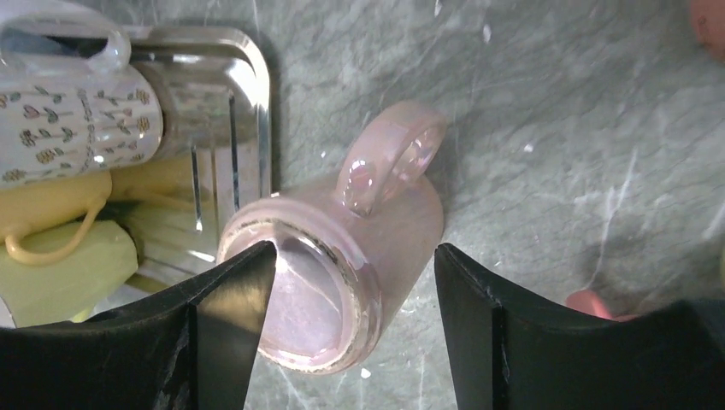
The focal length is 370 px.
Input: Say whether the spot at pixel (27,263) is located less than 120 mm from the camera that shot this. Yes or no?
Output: No
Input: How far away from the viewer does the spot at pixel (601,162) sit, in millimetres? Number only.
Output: 198
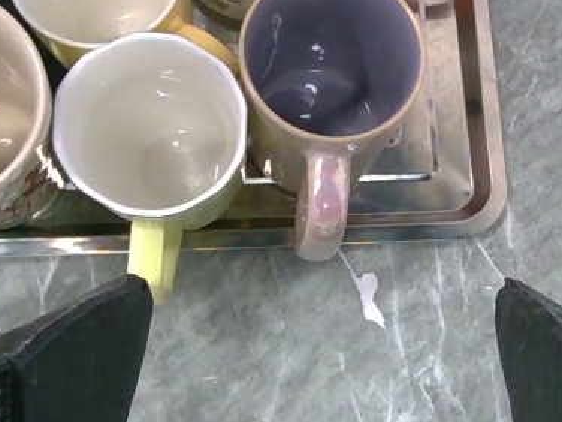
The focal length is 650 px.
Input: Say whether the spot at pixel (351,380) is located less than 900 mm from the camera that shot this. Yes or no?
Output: Yes
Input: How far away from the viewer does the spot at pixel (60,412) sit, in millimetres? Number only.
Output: 107
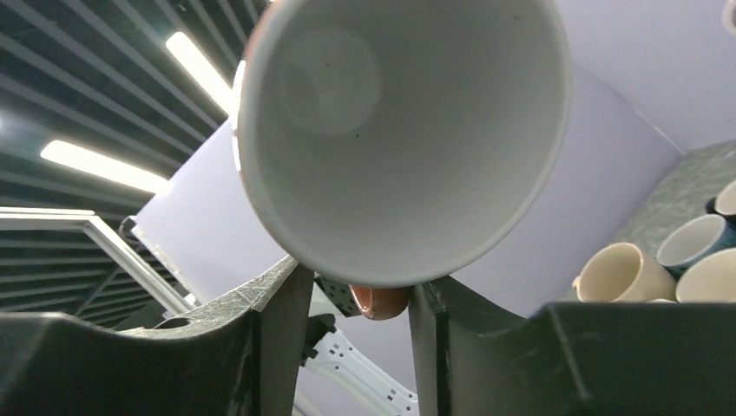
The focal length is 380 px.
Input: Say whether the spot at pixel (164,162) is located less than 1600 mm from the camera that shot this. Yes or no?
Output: No
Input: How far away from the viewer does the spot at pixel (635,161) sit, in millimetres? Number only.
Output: 844
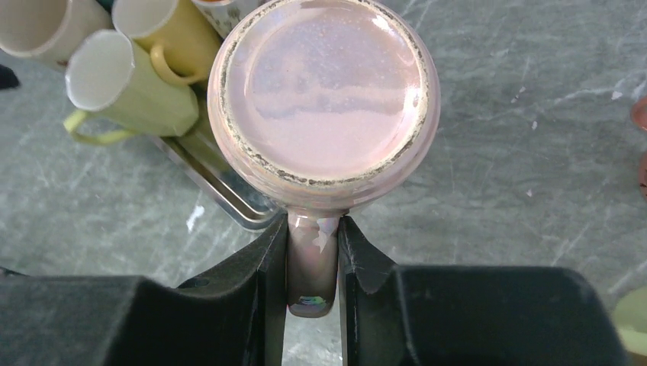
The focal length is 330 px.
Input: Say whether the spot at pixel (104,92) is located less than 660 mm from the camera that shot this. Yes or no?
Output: Yes
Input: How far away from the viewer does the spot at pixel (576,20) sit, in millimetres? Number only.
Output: 328
